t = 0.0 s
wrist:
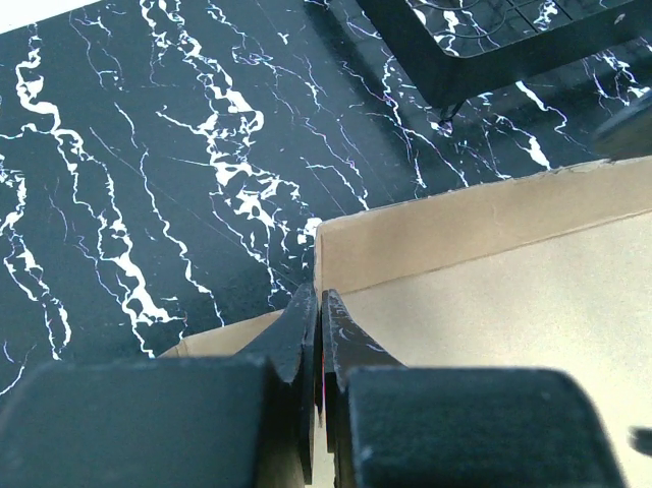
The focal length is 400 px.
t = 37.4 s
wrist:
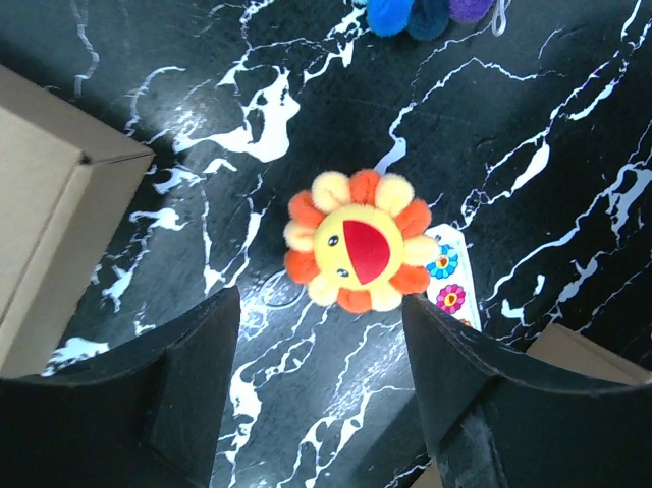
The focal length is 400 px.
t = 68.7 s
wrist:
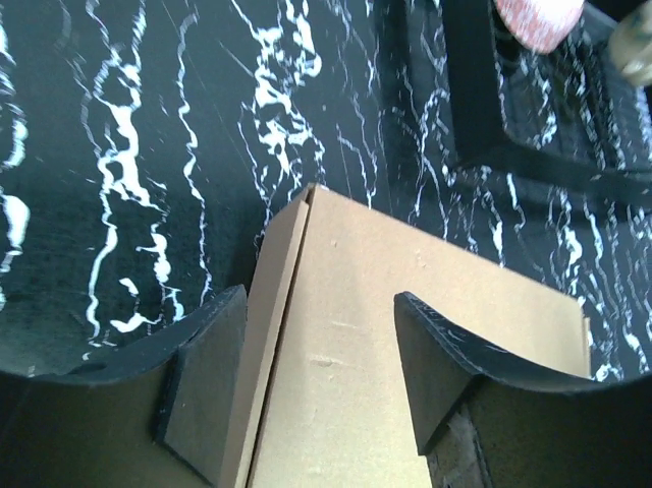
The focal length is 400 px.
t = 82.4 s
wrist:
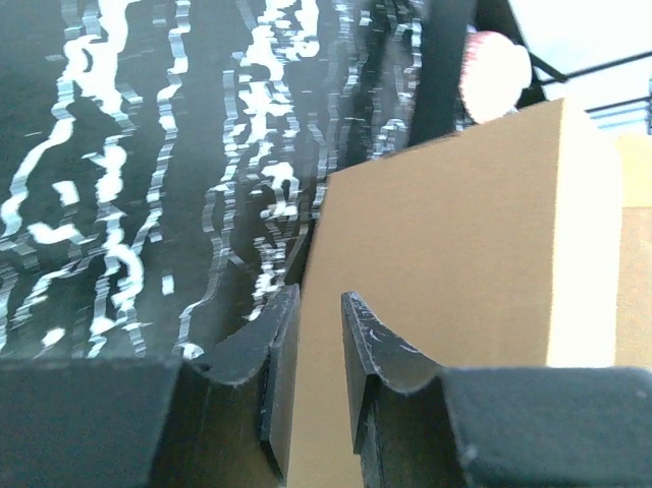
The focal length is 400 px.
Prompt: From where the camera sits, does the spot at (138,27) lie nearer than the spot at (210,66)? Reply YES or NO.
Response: YES

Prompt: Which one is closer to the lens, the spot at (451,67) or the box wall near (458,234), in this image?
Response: box wall near (458,234)

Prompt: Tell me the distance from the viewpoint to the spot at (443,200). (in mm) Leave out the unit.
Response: 227

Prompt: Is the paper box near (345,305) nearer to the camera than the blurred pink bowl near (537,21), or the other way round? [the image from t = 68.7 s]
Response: paper box

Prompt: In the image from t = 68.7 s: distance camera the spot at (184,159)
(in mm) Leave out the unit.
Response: 249

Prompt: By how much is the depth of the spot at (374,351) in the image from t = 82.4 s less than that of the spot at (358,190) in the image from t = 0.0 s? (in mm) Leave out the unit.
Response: 215

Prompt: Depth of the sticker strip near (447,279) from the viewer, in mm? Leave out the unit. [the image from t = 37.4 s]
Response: 203

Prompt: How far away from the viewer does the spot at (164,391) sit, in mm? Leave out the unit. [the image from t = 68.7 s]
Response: 78

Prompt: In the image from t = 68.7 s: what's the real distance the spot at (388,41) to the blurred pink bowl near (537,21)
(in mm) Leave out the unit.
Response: 173

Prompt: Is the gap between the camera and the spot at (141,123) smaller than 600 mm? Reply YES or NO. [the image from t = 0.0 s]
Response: YES

